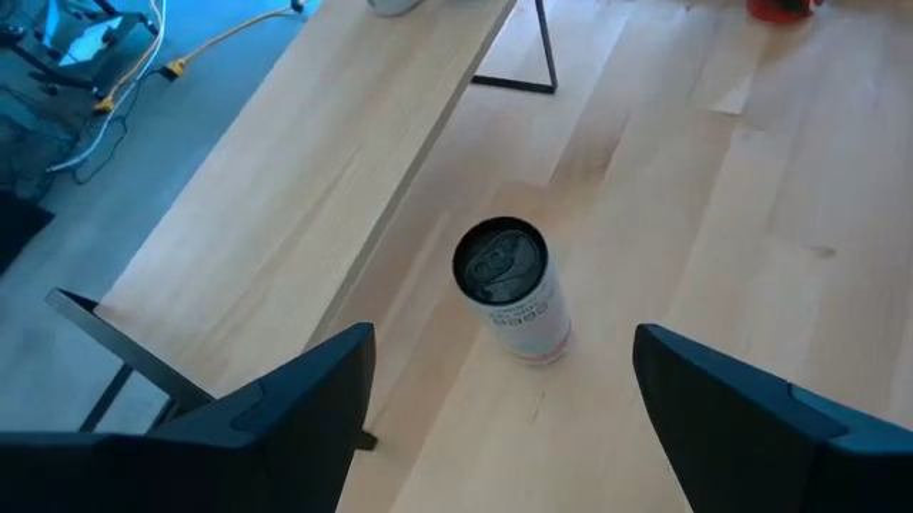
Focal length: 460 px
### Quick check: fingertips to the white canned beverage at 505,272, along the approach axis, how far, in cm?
13.9

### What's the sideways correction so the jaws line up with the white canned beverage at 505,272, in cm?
right by 1.4

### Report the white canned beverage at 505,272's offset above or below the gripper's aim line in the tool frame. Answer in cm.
down by 3.7

